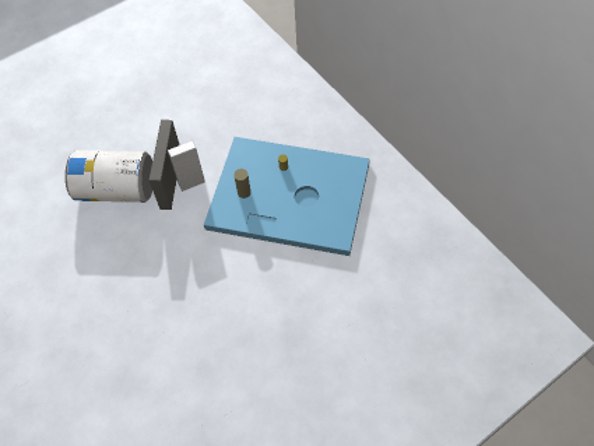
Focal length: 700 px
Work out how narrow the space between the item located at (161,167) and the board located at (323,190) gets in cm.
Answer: 5.8 centimeters
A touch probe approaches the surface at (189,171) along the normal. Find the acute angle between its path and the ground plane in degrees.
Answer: 0°
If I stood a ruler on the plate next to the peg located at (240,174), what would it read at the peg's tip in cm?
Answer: 4.7 centimeters
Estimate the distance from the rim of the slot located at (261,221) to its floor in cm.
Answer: 0.3 centimeters
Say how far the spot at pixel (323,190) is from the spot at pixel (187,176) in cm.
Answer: 20.0 centimeters
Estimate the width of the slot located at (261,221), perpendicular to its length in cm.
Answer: 1.9 centimeters
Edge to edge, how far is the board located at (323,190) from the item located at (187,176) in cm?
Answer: 2.4 centimeters
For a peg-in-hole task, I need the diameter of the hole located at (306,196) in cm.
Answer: 3.6 centimeters
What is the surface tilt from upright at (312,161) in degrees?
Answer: 90°
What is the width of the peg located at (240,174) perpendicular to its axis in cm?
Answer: 2.0 centimeters
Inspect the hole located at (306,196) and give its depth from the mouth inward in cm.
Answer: 0.9 centimeters
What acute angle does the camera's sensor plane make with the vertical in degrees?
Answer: 59°
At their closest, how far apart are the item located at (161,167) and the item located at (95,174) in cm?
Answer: 1.5 centimeters
